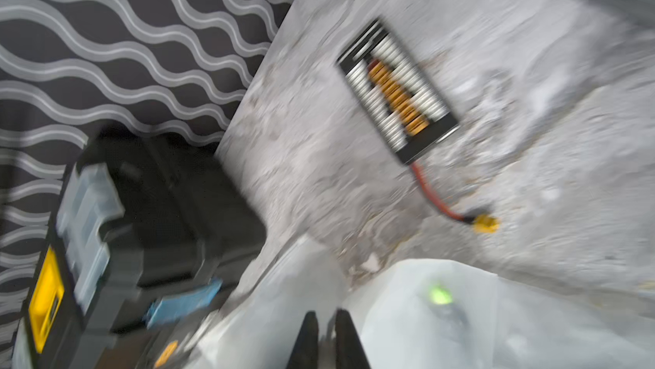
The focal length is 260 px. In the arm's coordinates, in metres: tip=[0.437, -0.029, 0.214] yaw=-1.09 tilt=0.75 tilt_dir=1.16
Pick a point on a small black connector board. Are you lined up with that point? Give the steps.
Small black connector board: pixel (397, 91)
Going straight down, the gripper lands at: (431, 248)
Gap right in the image ~ -0.025 m
Gap up in the image ~ 0.153 m
Image right, in the arm's axes = (cos(yaw), sin(yaw)) = (cos(-1.09), sin(-1.09)) = (0.462, -0.887)
Image up, in the arm's axes = (-sin(yaw), cos(yaw)) = (0.887, 0.462)
Move = gap right * image right + gap up * image up = -0.025 * (0.462, -0.887) + 0.153 * (0.887, 0.462) = (0.124, 0.093) m
New position = tip + move = (0.437, -0.029) + (0.124, 0.093) = (0.561, 0.064) m
Distance to move = sqrt(0.124**2 + 0.093**2) = 0.155 m
Lined up (within 0.02 m)? 0.155 >= 0.02, so no
